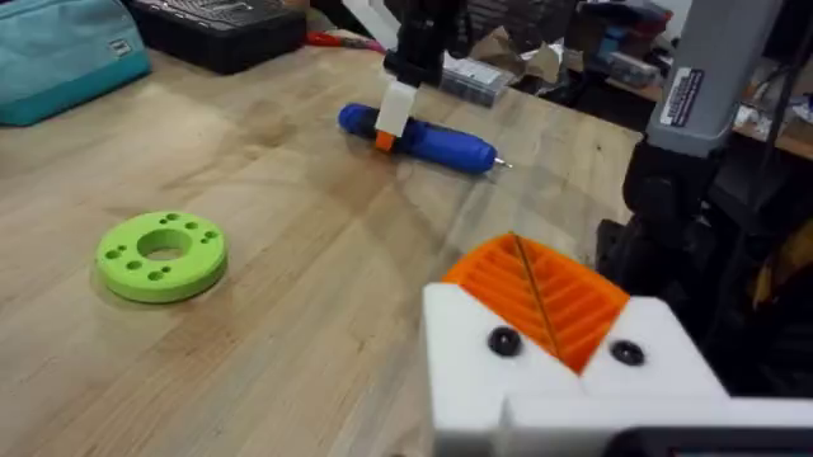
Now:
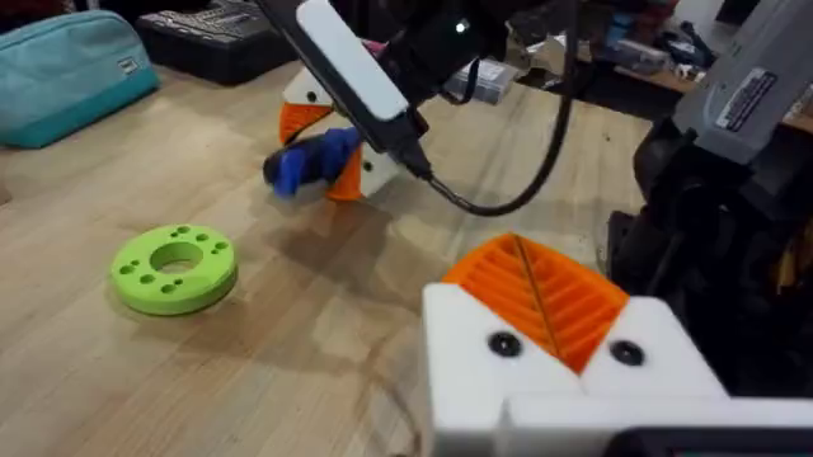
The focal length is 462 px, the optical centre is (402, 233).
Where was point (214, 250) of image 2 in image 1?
[203, 239]
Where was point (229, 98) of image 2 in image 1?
[223, 87]
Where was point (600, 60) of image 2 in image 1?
[592, 70]
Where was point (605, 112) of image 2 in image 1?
[596, 121]
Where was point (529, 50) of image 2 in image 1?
[523, 57]
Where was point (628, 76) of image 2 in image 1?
[618, 88]
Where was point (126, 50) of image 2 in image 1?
[119, 31]
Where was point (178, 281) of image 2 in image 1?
[166, 268]
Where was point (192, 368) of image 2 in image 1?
[177, 358]
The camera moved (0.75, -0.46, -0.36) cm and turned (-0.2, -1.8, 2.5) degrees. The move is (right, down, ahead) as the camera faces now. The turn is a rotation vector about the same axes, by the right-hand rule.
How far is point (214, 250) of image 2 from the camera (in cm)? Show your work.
In image 1: (203, 239)
Lens distortion: small
Without the rotation = (203, 239) rotated by (0.2, 1.8, -2.5) degrees = (220, 246)
Parallax in x = 220 - 214 = 6 px, too small to triangulate
Estimated depth ≈ 37.5 cm
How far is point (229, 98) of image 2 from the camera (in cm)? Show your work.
In image 1: (223, 87)
Lens distortion: small
Without the rotation = (223, 87) rotated by (0.2, 1.8, -2.5) degrees = (233, 95)
Parallax in x = 233 - 229 = 4 px, too small to triangulate
Estimated depth ≈ 64.8 cm
